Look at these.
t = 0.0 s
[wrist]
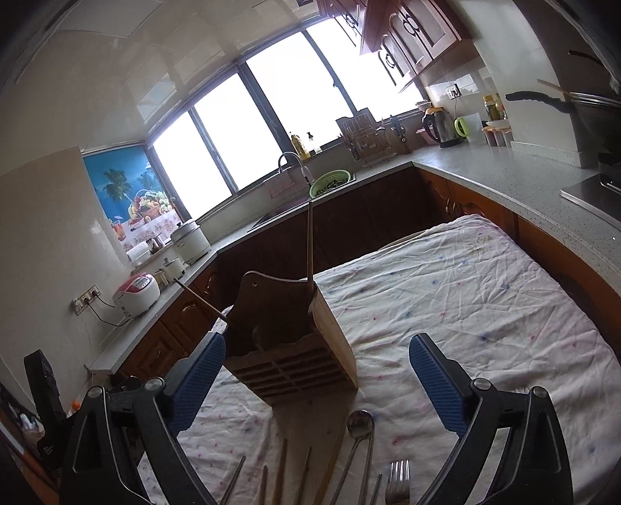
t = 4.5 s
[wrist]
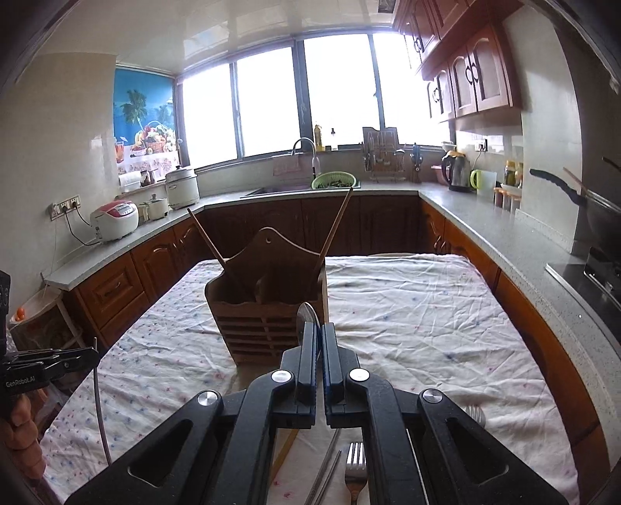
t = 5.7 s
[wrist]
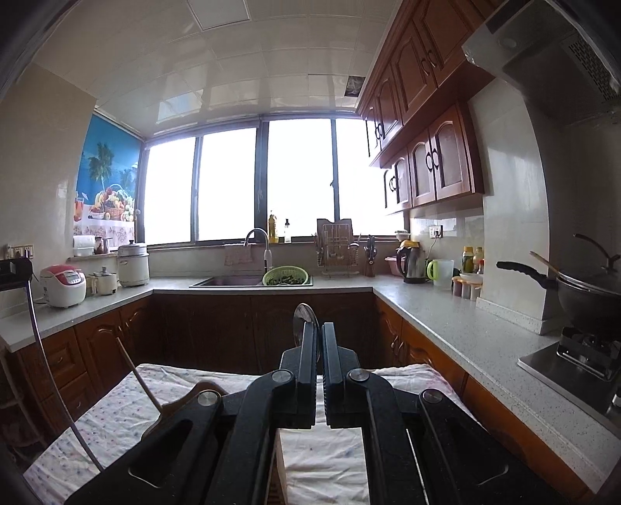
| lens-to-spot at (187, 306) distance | 134 cm |
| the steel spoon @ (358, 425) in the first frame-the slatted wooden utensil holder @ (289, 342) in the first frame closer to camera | the steel spoon |
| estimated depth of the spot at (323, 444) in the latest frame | 31 cm |
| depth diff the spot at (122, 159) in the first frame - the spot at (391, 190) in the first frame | 34 cm |
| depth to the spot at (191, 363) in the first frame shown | 8 cm |
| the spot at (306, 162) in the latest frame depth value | 203 cm |
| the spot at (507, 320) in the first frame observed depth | 24 cm |
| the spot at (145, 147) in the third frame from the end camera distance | 191 cm |
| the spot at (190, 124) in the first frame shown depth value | 187 cm |
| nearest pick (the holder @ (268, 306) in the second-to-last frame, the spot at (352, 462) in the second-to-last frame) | the spot at (352, 462) in the second-to-last frame |
